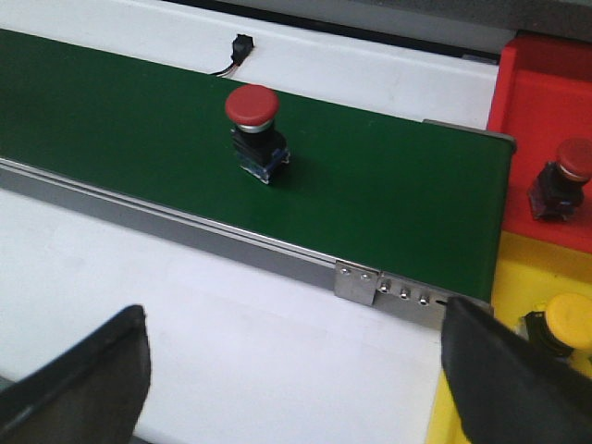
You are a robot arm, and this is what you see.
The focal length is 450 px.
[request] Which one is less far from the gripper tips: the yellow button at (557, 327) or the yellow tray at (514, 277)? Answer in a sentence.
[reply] The yellow button is the closer one.
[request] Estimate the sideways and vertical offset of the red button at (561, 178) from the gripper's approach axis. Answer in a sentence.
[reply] The alignment correction needed for the red button at (561, 178) in the gripper's own frame is 21.1 centimeters right and 3.5 centimeters down.
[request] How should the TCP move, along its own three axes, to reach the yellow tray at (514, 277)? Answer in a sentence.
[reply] In the end effector's own frame, reaching the yellow tray at (514, 277) takes a move of 18.3 centimeters right, 11.8 centimeters down and 24.8 centimeters forward.
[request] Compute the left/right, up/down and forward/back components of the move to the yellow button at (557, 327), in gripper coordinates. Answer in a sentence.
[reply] Go 16.6 centimeters right, 10.3 centimeters down and 15.4 centimeters forward.
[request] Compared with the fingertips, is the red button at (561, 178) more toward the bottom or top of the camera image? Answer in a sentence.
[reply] The red button at (561, 178) is nearer the top of the camera image than the fingertips.
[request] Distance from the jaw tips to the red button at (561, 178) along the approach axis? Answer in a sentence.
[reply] It's 26.0 centimeters.
